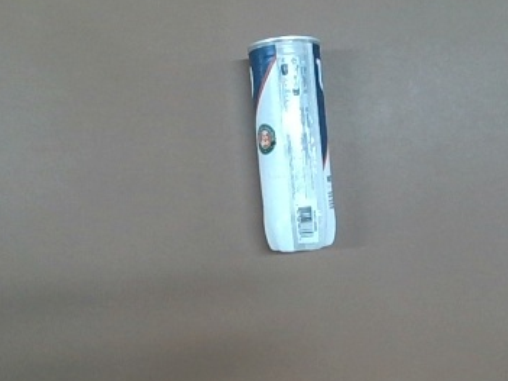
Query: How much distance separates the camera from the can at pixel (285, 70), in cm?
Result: 54.7
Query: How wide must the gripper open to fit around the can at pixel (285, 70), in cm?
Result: 7.1
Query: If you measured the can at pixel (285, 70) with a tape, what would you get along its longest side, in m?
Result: 0.210
